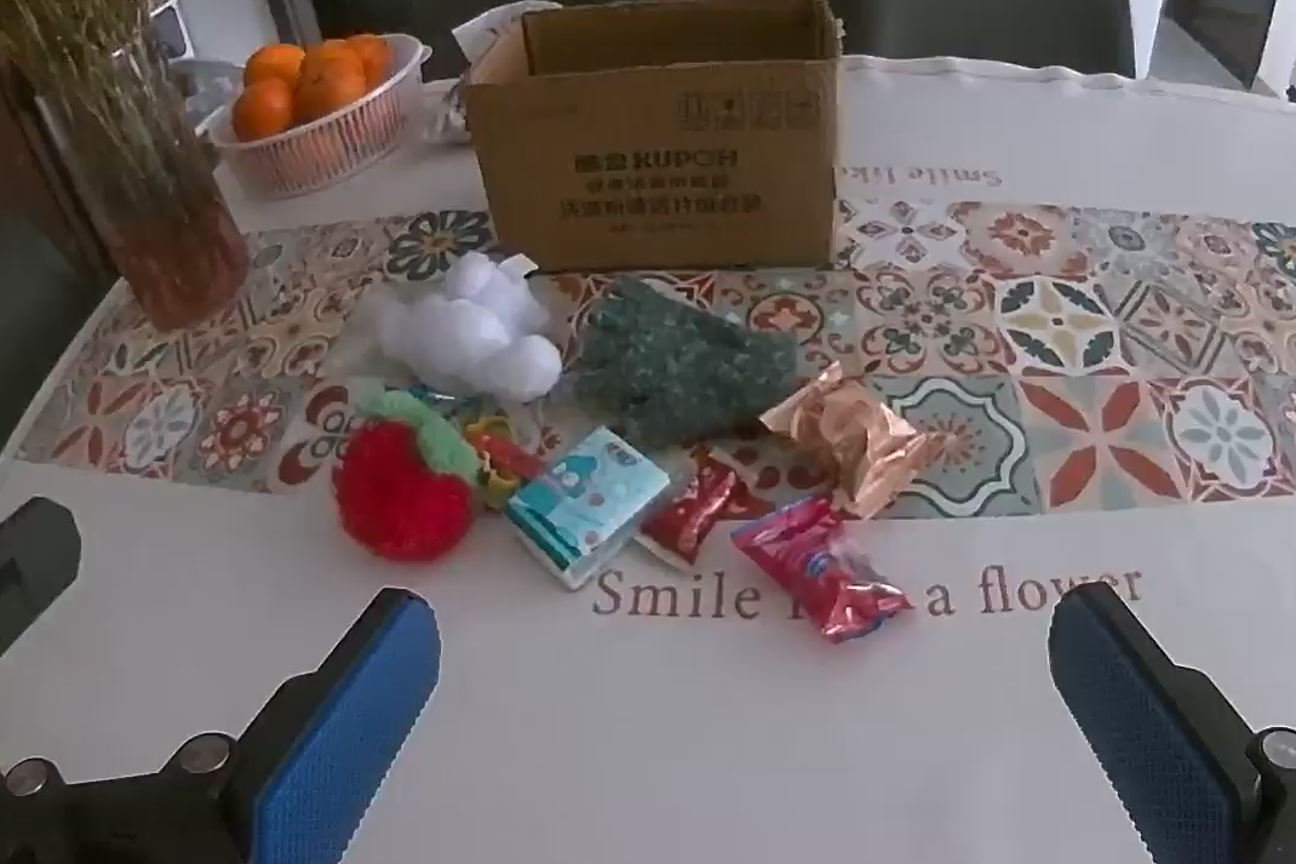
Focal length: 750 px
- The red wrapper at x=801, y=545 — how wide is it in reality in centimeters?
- roughly 3.8cm
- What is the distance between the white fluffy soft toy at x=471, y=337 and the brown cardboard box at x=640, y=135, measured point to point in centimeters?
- Around 15.8cm, point to point.
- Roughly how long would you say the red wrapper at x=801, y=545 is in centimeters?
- Maybe 7.4cm.
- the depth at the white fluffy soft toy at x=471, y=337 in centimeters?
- 41.0cm or so.
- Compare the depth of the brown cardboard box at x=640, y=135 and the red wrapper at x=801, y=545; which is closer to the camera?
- The red wrapper, by the look of it.
